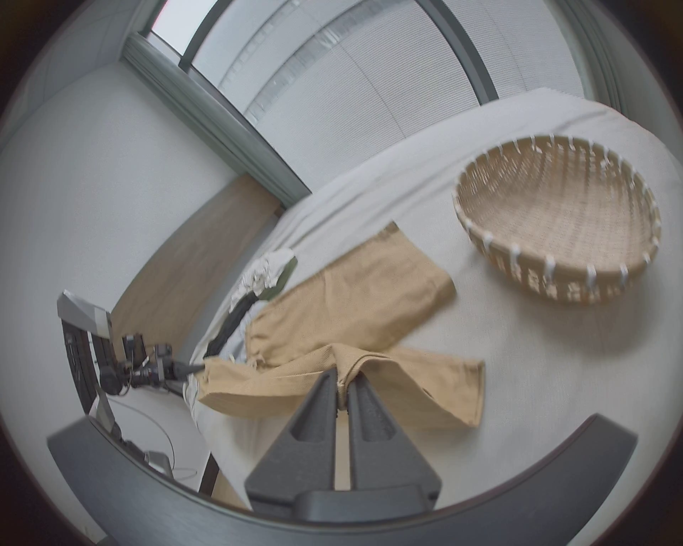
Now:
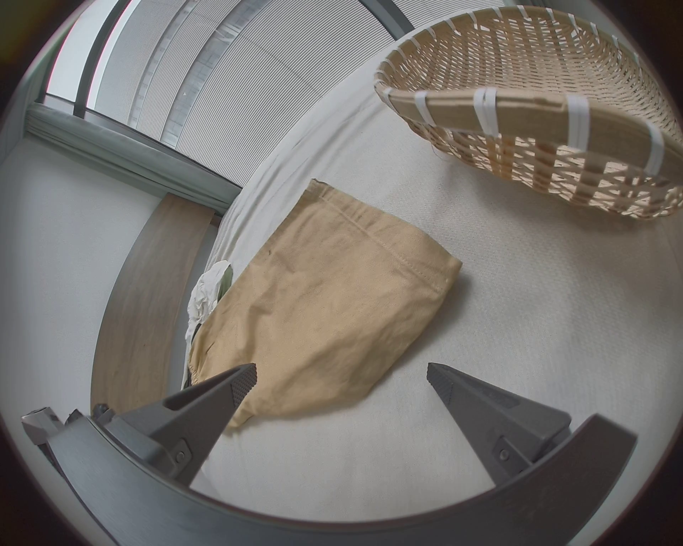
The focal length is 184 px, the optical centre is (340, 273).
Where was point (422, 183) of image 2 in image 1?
[460, 253]
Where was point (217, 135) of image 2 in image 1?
[305, 140]
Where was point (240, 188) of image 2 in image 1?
[309, 191]
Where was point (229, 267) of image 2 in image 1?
[295, 257]
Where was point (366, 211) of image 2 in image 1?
[424, 258]
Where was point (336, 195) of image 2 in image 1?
[407, 240]
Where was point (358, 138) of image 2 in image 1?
[430, 202]
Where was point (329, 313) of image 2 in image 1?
[389, 306]
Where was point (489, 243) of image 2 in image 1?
[481, 294]
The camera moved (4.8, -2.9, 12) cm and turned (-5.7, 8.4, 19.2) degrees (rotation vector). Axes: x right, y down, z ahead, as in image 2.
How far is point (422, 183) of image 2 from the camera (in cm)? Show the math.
Same point in image 1: (460, 253)
Lens distortion: too large to triangulate
Depth ≈ 13.8 cm
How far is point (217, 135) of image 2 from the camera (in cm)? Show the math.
Same point in image 1: (305, 140)
Lens distortion: too large to triangulate
Depth ≈ 82.3 cm
